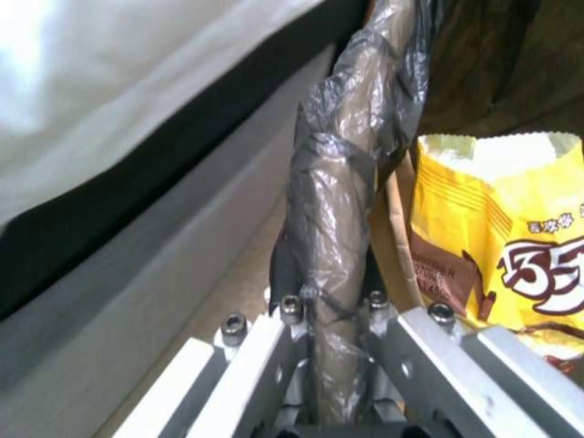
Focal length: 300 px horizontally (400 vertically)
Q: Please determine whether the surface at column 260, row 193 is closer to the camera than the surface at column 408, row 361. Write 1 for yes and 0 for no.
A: 0
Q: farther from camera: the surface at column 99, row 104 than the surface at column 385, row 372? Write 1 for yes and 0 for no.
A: 1
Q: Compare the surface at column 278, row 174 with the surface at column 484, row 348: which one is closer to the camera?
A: surface at column 484, row 348
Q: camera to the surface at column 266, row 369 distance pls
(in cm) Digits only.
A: 8.2
